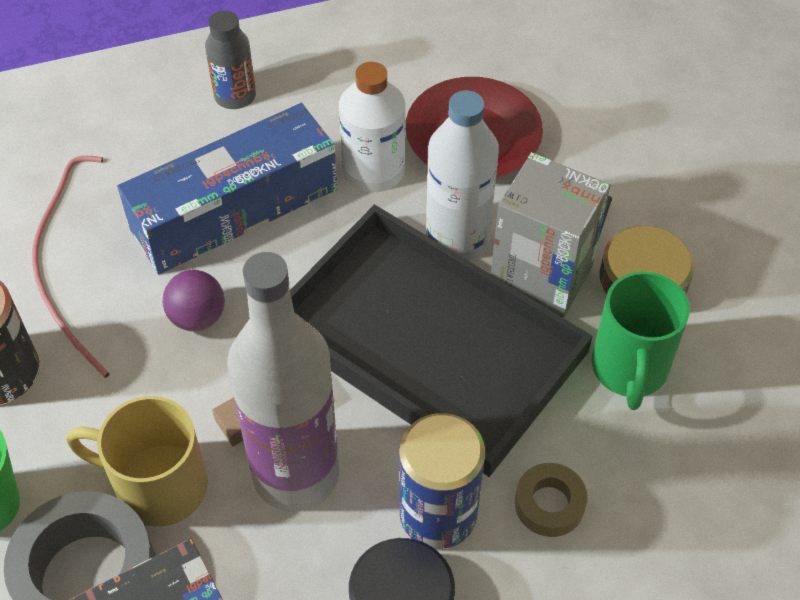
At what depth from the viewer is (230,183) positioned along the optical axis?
1.173 meters

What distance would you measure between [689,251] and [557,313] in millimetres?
138

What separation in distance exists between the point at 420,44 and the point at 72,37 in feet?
3.988

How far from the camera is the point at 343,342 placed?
1155mm

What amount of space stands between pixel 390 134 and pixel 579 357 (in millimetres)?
278

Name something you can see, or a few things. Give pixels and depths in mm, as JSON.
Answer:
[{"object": "ball", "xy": [193, 300], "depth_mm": 1122}]

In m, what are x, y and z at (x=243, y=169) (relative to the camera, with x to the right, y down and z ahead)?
(-0.148, -0.123, 1.183)

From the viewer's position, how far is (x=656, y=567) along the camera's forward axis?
3.401ft

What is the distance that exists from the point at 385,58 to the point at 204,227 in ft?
1.026

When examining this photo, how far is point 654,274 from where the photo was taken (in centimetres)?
108.5

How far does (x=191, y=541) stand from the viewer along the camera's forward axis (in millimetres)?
867

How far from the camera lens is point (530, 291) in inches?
45.80

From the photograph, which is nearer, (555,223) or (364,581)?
(364,581)

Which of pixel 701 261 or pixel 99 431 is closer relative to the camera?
pixel 99 431

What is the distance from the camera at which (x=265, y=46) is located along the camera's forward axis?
137.2 centimetres

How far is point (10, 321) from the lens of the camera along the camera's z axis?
1055mm

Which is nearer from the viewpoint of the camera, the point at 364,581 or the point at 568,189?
the point at 364,581

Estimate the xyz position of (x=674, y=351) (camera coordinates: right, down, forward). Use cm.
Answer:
(23.8, 4.5, 108.4)
